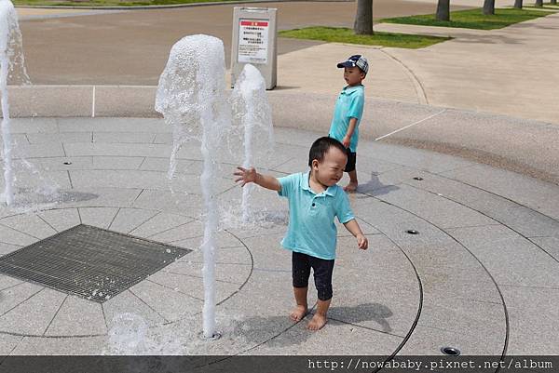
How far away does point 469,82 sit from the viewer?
1539 centimetres

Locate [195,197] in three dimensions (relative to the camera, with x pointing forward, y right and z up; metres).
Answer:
(7.04, -0.94, -0.12)

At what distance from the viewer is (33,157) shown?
819 centimetres

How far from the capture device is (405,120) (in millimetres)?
11234

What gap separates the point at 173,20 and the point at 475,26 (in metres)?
15.1

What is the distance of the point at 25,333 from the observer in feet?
14.2

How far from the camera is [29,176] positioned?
747 cm

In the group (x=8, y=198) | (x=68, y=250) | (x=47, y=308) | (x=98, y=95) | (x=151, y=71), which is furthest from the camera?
(x=151, y=71)

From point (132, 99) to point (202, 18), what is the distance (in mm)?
20689

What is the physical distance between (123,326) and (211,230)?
2.97 ft

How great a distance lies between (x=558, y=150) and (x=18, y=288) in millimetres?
7883

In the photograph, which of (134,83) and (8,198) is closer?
(8,198)

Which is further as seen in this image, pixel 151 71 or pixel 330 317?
pixel 151 71

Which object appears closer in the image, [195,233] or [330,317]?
[330,317]

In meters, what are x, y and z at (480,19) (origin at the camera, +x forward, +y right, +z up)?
(38.16, 12.07, 10.08)

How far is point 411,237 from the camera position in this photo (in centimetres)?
622

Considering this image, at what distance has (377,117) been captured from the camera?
11.4 metres

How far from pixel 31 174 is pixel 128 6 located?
1164 inches

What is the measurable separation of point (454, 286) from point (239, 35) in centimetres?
966

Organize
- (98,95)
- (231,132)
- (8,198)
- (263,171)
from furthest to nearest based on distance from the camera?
(98,95) → (231,132) → (263,171) → (8,198)

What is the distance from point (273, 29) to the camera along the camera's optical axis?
44.1 feet

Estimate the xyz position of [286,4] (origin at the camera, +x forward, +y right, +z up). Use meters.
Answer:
(43.50, 0.48, 12.52)

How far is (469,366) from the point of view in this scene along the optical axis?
13.7ft
